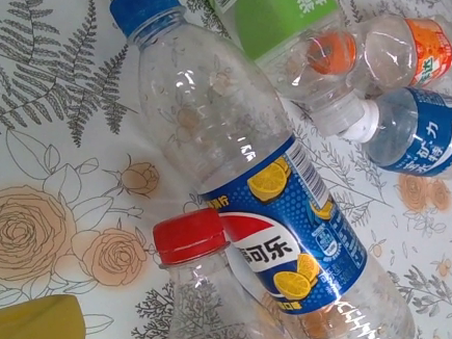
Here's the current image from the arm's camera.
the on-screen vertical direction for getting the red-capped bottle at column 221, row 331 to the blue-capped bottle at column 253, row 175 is up
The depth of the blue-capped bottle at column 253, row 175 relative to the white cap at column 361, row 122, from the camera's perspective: closer.
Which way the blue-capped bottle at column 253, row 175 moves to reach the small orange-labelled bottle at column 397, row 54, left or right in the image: right.
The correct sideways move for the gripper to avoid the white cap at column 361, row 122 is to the left.
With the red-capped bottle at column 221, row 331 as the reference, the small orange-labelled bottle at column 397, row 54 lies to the right in the picture.
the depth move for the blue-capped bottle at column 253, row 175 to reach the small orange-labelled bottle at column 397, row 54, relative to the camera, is farther
